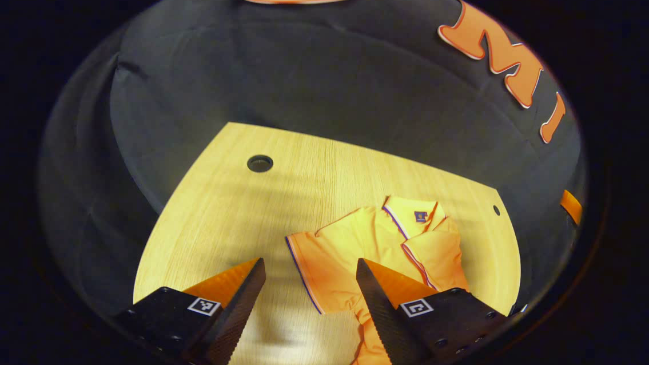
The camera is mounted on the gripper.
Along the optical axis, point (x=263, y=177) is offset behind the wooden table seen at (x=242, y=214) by 73 millimeters.
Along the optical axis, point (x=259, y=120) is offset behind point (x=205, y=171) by 95 millimeters.
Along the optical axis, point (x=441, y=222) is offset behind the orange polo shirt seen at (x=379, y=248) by 62 millimeters.
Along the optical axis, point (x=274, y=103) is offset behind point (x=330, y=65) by 81 millimeters.
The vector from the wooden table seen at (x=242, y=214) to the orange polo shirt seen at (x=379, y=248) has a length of 247 millimeters.
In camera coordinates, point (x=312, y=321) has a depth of 180 millimeters.
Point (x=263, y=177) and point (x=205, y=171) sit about 129 millimeters from each other.
